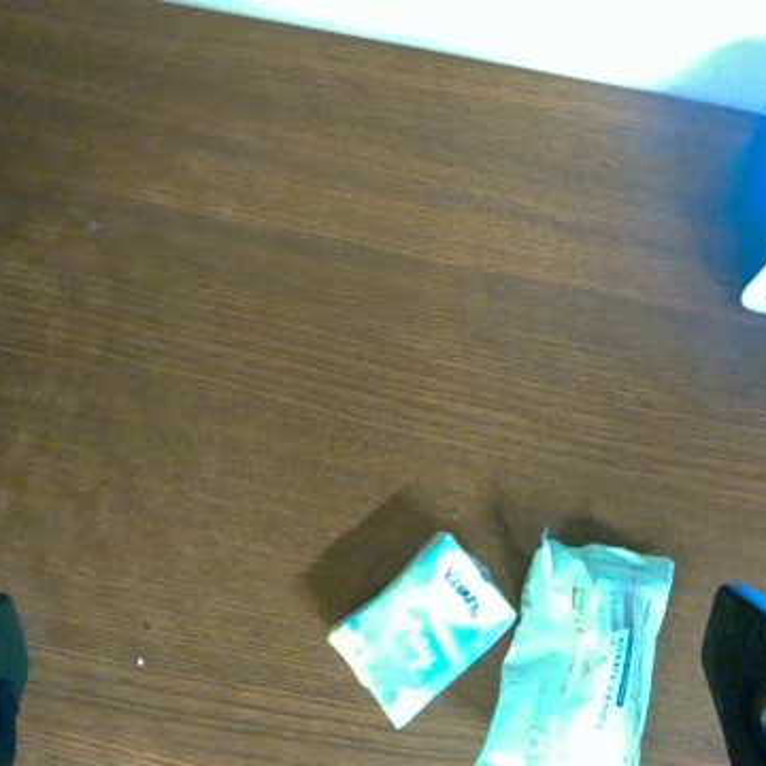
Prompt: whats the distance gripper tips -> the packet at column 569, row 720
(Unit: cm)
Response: 25.0 centimetres.

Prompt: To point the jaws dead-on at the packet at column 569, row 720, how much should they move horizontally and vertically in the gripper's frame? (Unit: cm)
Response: 8.8 centimetres to the right; 19.2 centimetres down.

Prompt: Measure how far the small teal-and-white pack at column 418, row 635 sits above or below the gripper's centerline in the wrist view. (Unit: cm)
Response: 17.0 centimetres down.

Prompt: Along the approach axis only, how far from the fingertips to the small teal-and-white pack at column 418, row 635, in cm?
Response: 16.2 centimetres.

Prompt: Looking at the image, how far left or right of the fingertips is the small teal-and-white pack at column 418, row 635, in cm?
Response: 2.2 centimetres to the right.

